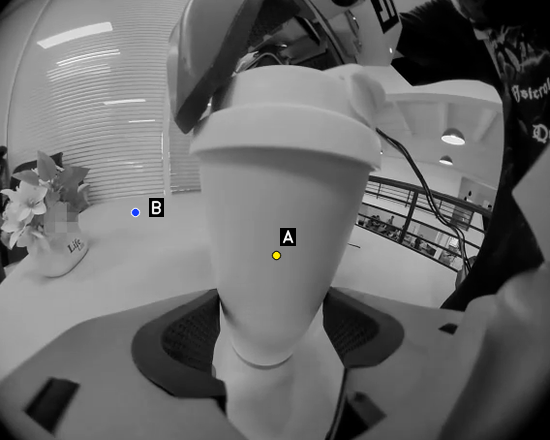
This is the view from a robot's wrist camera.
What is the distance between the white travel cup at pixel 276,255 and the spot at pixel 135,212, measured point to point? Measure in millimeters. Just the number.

590

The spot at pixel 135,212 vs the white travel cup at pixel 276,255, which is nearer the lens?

white travel cup at pixel 276,255

